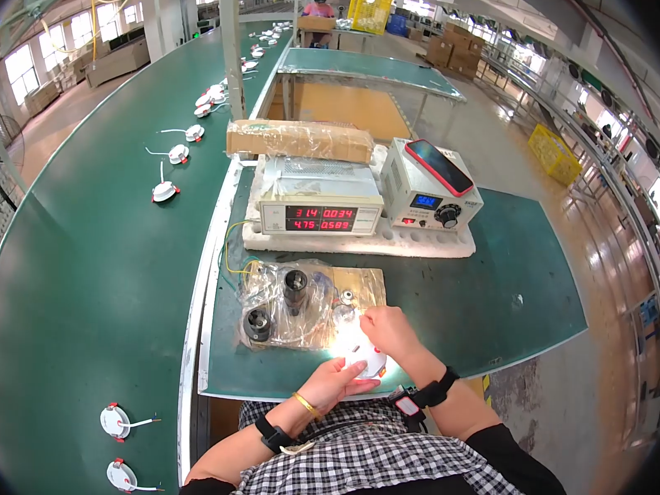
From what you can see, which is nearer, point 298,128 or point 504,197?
point 298,128

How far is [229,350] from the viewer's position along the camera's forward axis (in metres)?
0.409

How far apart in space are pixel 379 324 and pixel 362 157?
1.058 feet

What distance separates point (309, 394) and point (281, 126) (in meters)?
0.487

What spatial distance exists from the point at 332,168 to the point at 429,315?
358 millimetres

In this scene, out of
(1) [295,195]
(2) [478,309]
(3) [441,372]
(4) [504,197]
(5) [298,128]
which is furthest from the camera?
(4) [504,197]

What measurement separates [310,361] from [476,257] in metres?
0.498

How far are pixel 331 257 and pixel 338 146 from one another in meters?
0.233

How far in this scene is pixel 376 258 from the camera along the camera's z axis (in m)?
0.567

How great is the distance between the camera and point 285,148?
18.39 inches

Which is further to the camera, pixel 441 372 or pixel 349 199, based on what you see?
pixel 349 199

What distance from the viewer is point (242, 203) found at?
589mm

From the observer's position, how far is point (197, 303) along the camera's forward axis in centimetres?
45.8

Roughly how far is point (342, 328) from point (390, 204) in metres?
0.300

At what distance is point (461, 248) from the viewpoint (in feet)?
1.866

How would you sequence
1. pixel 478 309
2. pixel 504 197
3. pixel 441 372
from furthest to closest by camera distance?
pixel 504 197 > pixel 478 309 > pixel 441 372

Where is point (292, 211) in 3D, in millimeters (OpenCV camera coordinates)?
(-63, -61, 423)

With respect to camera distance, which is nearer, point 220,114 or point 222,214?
point 222,214

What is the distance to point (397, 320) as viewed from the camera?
1.221 ft

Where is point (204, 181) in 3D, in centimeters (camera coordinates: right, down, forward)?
(-36.1, -19.0, 65.3)

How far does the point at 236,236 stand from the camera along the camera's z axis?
1.771 ft

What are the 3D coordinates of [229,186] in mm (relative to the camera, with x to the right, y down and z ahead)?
(-265, -163, 627)

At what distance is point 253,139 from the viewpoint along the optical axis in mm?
461
